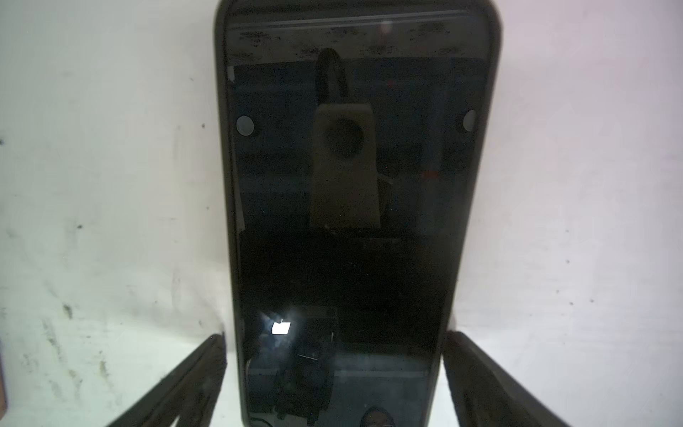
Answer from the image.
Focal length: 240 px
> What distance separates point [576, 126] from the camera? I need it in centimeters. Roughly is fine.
I'd estimate 8 cm.
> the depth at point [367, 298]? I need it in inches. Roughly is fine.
Somewhere near 3 in.
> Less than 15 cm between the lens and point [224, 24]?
yep
